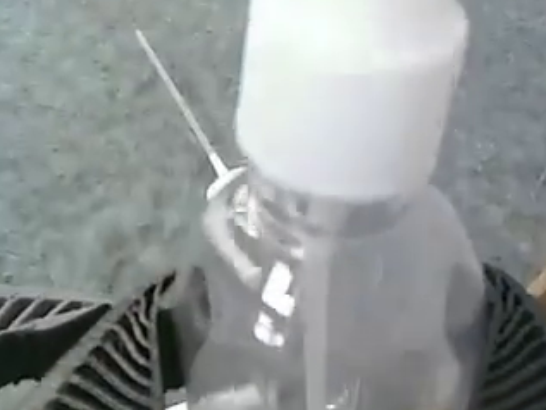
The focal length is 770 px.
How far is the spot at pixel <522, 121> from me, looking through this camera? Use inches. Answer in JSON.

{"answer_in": 17.9}

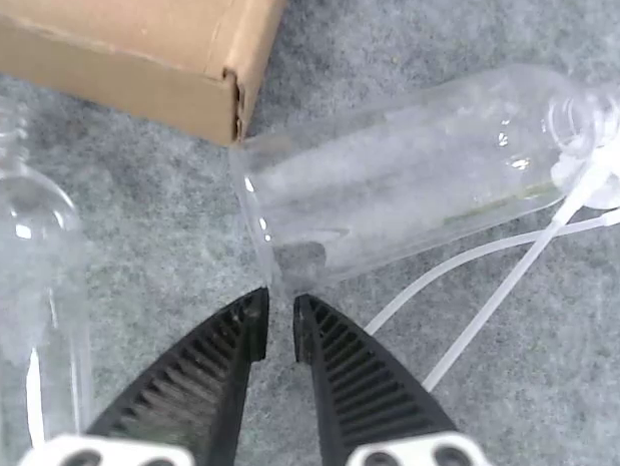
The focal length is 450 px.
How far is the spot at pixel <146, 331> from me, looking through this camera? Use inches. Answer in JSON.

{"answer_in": 5.2}

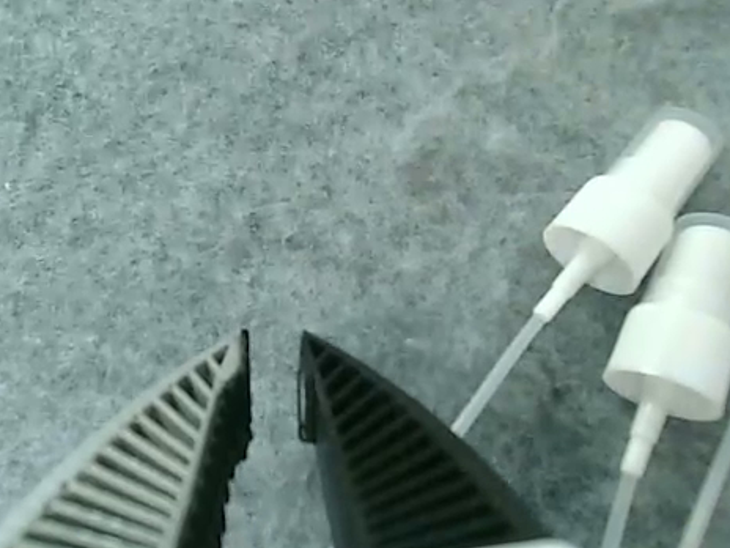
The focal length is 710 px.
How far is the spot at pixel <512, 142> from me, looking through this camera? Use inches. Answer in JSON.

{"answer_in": 6.7}

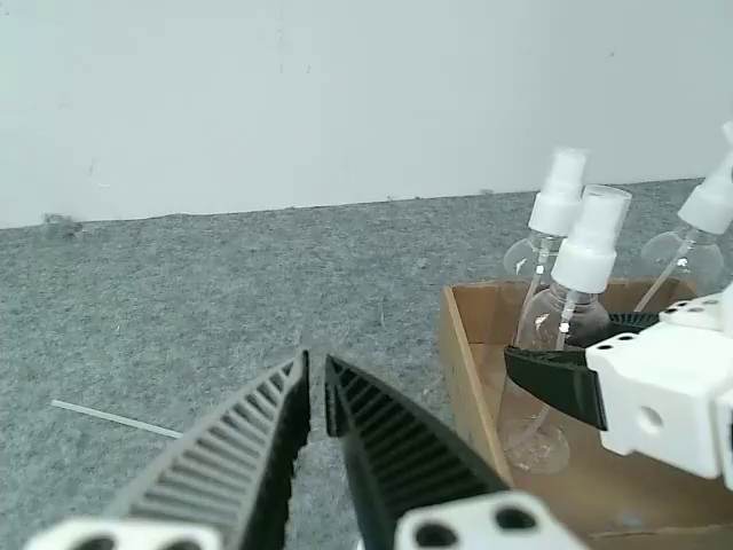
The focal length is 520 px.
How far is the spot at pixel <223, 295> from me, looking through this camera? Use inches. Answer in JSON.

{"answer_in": 13.8}

